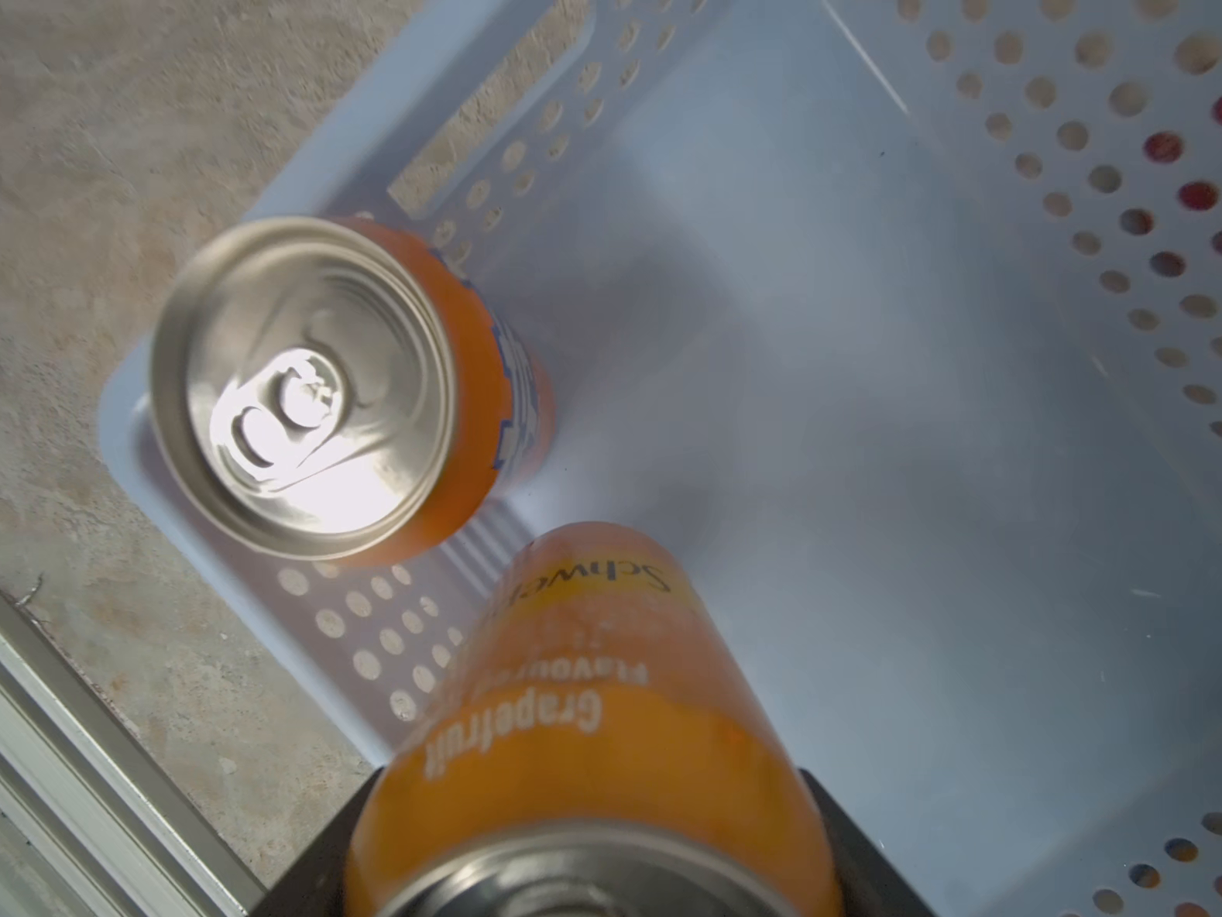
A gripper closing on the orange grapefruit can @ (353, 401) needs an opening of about 6.2 centimeters.
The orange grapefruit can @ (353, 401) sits 9.1 centimeters from the camera.
